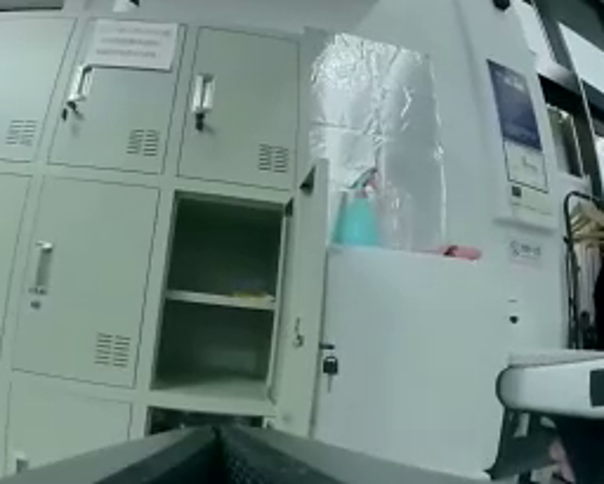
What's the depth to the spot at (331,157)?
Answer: 96.0 cm
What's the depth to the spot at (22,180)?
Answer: 63.3 cm
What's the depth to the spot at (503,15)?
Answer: 201.3 cm
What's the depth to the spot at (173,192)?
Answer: 73.5 cm
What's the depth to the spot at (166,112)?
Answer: 76.5 cm
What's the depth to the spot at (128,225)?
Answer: 69.1 cm
